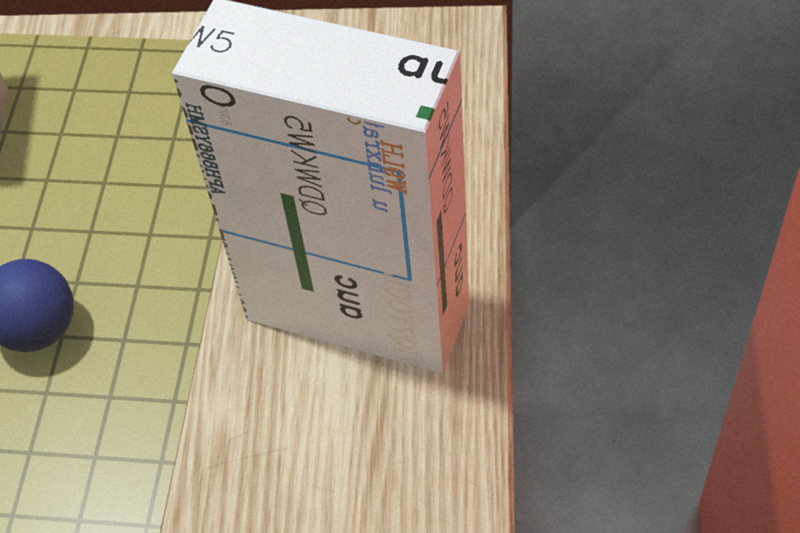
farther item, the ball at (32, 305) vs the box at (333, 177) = The ball.
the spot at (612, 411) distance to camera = 127.4 centimetres.
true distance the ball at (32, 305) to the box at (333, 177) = 16.0 centimetres.
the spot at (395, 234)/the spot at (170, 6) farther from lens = The spot at (170, 6).
